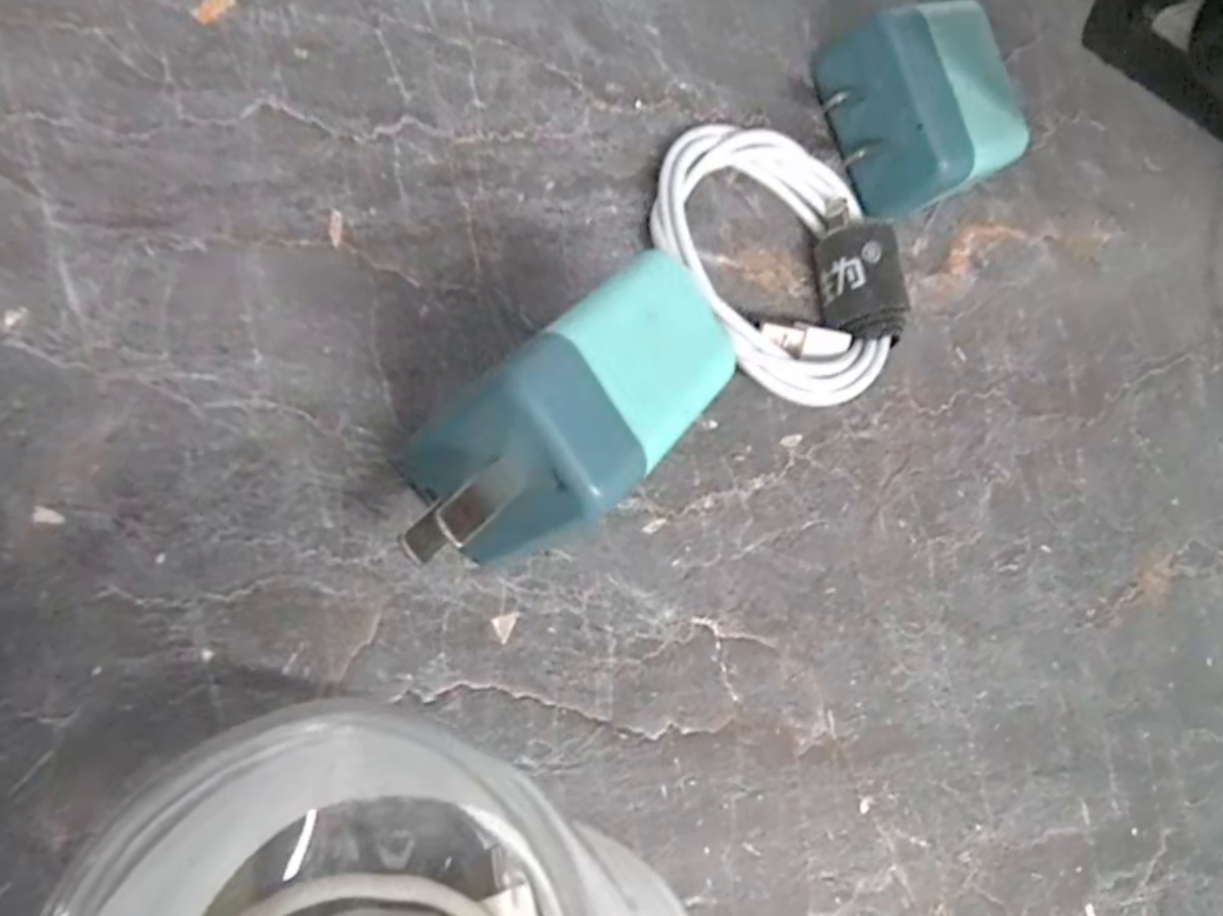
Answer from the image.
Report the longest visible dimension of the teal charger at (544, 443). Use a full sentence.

Tip to tip, the teal charger at (544, 443) measures about 64 mm.

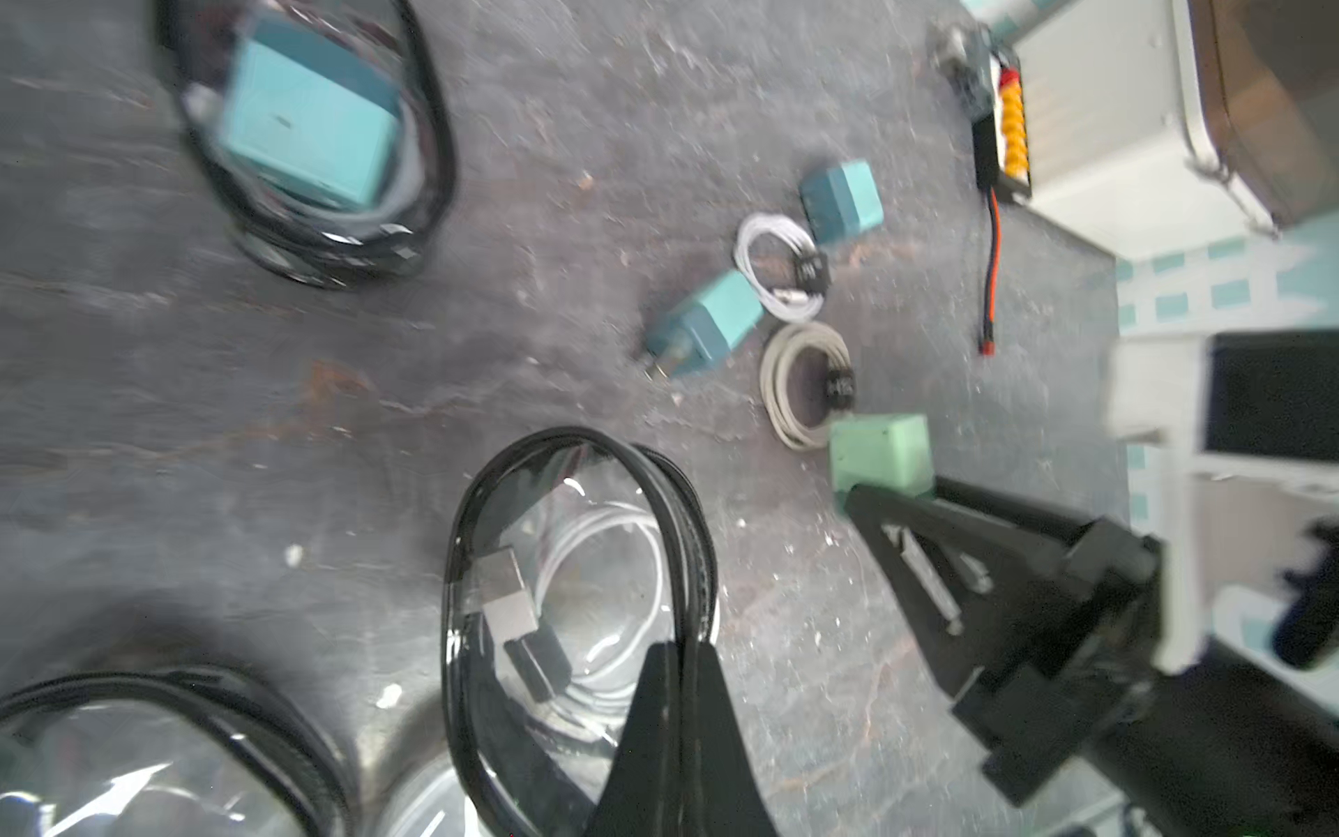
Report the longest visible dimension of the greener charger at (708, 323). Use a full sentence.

Tip to tip, the greener charger at (708, 323) measures about 64 mm.

